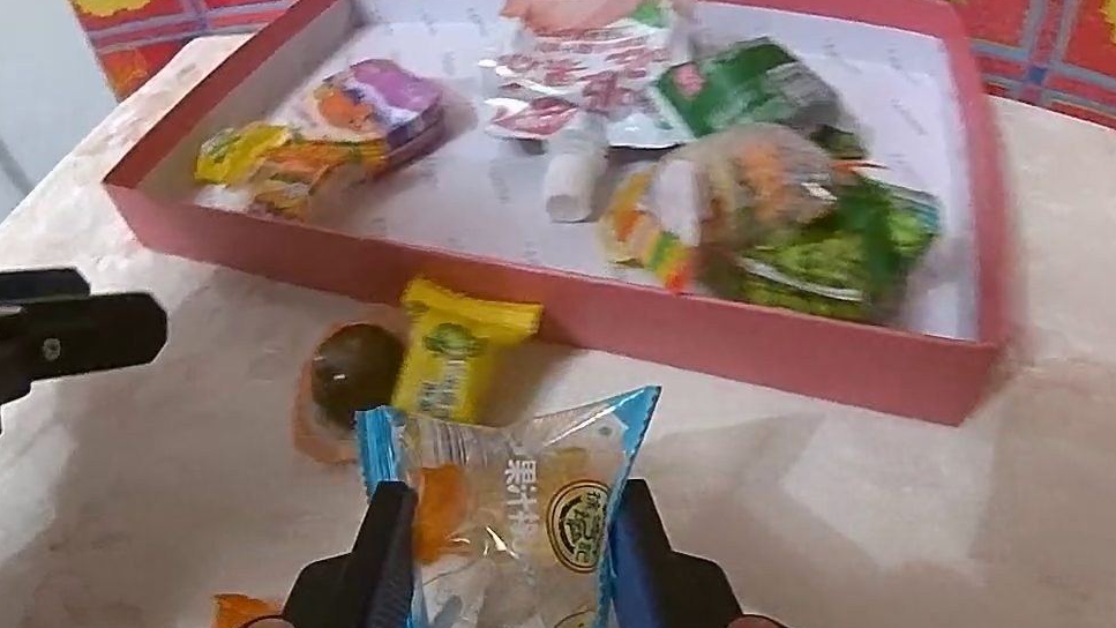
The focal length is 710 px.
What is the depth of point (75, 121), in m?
0.561
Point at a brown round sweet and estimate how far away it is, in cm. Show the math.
Location: (357, 363)
Opposite edges: (337, 422), (368, 324)
Span in the image = √((368 − 337)² + (422 − 324)²) = 103 px
True span ≈ 2.6 cm
Depth = focal length × true span / span in the image = 710 × 2.6 / 103 = 17.9 cm
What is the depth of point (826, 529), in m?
0.139
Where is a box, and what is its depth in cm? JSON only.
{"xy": [896, 55], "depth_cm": 23.8}
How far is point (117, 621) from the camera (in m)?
0.149
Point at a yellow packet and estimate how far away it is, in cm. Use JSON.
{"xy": [459, 331], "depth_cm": 16.1}
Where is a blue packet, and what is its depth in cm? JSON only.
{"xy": [524, 493], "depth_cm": 11.9}
